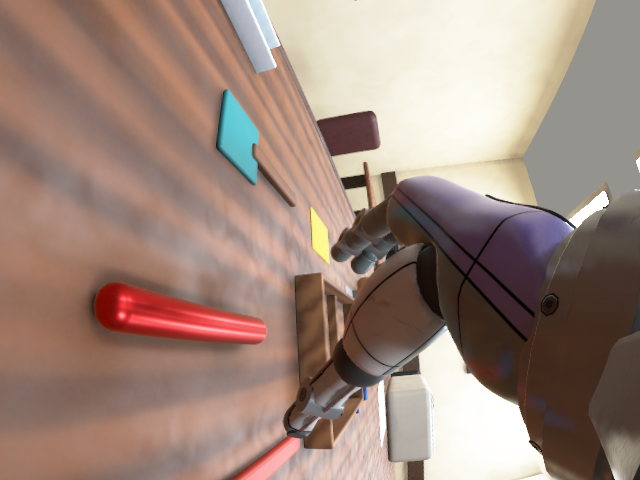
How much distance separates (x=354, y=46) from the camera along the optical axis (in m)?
2.25

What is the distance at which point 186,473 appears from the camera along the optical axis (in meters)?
0.12

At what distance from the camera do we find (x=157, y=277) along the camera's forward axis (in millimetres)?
133

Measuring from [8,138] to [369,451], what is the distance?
92.6 centimetres

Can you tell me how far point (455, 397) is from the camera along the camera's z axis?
129.31 inches

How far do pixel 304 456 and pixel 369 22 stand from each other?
8.383ft

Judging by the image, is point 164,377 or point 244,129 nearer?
point 164,377

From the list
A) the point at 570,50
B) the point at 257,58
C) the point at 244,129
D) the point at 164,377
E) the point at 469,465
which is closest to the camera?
the point at 164,377

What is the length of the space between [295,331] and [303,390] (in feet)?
0.60

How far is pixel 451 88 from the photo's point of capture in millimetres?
2698

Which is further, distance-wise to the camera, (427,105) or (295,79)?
(427,105)

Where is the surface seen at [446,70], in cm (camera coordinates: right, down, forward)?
(112.9, -151.3, 247.5)

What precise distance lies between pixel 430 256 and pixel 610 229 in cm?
5.3

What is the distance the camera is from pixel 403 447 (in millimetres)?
1362

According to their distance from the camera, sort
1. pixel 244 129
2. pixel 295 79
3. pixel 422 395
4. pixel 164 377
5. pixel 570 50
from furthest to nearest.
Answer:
pixel 570 50 → pixel 422 395 → pixel 295 79 → pixel 244 129 → pixel 164 377

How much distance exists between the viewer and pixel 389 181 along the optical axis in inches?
166.20

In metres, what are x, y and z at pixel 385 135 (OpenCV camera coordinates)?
(0.734, -1.171, 3.461)

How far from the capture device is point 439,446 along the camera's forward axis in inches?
123.78

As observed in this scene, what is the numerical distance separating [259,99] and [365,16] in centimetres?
227.5

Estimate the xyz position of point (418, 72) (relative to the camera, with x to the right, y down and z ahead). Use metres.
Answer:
(0.872, -1.483, 2.521)

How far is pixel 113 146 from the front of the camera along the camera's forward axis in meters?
0.11

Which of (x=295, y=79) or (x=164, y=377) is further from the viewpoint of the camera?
(x=295, y=79)

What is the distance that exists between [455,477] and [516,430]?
0.93 m
